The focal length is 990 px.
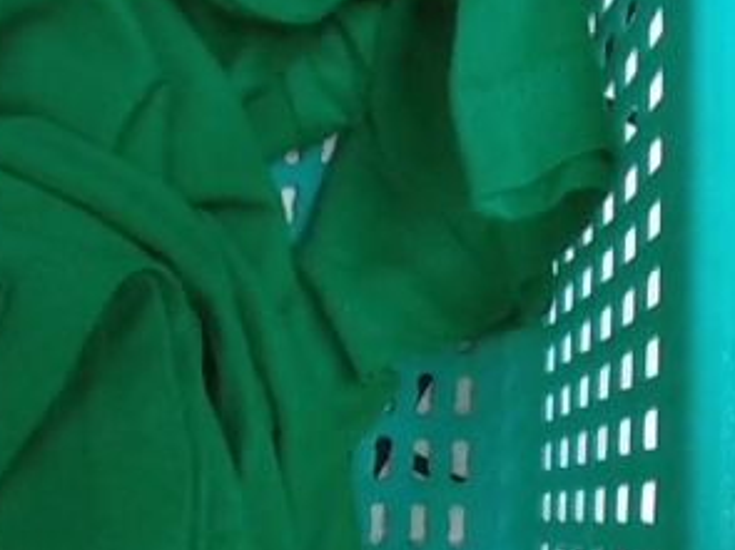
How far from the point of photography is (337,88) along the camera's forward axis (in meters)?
0.22

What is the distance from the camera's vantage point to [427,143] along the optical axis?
0.22 meters

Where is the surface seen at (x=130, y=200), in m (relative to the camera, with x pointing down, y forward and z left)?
(-0.014, 0.202, 0.045)

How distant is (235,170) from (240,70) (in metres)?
0.02

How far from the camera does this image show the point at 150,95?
20.8 centimetres

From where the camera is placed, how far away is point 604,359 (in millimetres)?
165

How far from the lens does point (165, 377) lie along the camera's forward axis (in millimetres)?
187

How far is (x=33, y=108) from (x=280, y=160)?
54 millimetres

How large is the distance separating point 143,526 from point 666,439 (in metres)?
0.10

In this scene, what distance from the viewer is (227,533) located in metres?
0.18

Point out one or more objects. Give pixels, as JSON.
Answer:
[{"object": "teal plastic mesh basket", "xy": [686, 354]}]

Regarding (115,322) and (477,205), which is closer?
(477,205)

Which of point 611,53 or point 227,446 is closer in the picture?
point 611,53

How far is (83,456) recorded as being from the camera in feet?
0.61

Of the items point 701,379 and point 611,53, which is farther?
point 611,53

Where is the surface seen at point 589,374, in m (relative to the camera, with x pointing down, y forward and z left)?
(0.018, 0.175, -0.040)

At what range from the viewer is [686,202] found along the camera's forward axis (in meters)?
0.13

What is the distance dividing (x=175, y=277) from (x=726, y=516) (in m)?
0.12
